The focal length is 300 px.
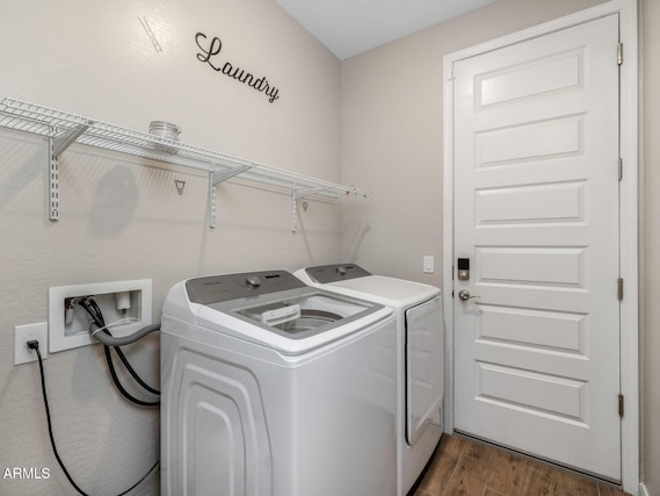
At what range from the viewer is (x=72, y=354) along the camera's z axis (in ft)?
3.59

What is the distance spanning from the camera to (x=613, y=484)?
151cm

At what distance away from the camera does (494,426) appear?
183 centimetres

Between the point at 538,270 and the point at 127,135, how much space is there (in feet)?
6.73

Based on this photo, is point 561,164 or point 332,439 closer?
point 332,439

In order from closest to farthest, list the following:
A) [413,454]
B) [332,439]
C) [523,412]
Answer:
[332,439] < [413,454] < [523,412]

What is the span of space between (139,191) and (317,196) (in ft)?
3.87

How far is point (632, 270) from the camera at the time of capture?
147 centimetres

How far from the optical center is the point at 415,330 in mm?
1411

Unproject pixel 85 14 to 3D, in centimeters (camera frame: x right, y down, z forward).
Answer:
(-88, -84, 112)

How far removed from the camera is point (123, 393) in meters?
1.21

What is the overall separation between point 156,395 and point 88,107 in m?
1.16

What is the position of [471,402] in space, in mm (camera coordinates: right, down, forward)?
(904, 984, 1910)

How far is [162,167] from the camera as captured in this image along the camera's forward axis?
136 centimetres

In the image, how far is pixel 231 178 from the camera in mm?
1607

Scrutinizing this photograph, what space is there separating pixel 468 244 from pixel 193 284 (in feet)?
5.25

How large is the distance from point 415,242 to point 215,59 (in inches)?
63.2

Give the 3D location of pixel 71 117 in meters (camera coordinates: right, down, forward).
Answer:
(-0.76, -0.38, 0.91)

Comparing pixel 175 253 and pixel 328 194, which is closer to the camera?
pixel 175 253

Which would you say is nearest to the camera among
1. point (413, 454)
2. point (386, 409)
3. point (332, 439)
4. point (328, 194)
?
point (332, 439)

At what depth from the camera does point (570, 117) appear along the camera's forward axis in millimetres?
1628

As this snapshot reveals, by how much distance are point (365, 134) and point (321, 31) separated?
753 mm

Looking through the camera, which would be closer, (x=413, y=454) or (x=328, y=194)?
(x=413, y=454)
